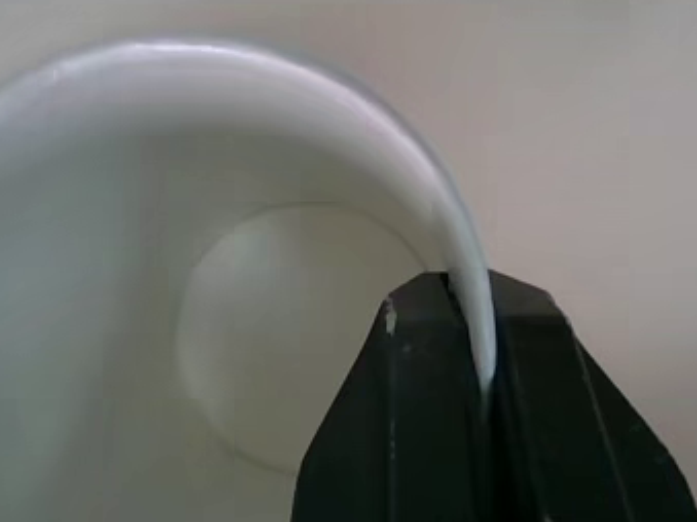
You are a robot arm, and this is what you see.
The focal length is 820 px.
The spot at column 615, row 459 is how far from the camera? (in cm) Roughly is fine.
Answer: 6
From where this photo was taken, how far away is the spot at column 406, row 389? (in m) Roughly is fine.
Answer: 0.07
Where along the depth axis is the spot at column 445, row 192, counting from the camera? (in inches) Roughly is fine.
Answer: 3
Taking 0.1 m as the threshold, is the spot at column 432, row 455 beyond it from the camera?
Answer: No
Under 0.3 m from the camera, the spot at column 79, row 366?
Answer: Yes
